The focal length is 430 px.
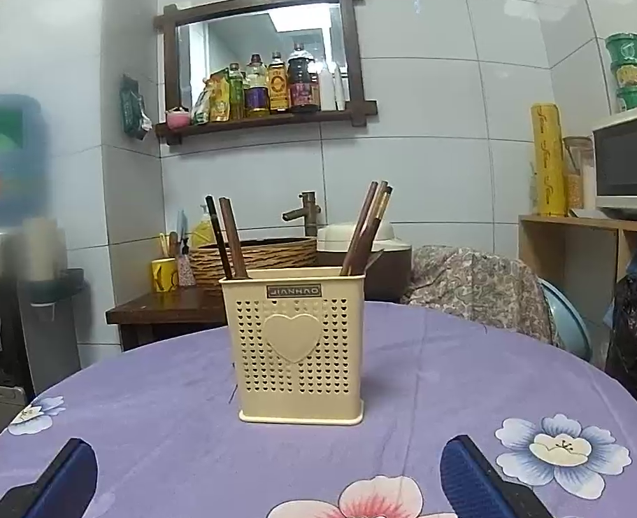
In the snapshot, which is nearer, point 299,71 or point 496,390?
point 496,390

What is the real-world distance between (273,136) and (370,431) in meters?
1.233

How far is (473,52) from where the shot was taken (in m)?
1.373

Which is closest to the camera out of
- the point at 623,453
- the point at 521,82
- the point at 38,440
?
the point at 623,453

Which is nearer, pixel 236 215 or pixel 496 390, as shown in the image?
pixel 496 390

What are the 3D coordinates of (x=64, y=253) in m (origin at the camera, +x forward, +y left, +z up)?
(1.134, 0.756, 0.038)

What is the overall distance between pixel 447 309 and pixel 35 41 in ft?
4.879

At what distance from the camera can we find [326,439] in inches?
15.30

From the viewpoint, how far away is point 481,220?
143.5 centimetres

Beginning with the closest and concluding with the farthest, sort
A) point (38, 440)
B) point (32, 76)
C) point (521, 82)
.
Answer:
point (38, 440)
point (32, 76)
point (521, 82)

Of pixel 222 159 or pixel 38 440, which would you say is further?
pixel 222 159

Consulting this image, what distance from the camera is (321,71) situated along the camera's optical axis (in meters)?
1.348

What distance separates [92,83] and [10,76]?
14.80 inches

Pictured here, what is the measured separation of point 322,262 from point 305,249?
11.4cm

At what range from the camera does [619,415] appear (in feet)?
1.200

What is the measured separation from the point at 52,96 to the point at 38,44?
225 mm

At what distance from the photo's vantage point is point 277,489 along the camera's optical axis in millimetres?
310

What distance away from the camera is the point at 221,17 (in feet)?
4.667

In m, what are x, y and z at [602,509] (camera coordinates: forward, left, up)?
(0.235, -0.227, -0.178)

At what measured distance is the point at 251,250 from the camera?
3.500 feet

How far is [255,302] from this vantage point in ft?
1.347

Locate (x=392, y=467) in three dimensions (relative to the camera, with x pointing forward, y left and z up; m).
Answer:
(0.335, -0.068, -0.175)

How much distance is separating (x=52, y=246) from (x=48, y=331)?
25.2 centimetres
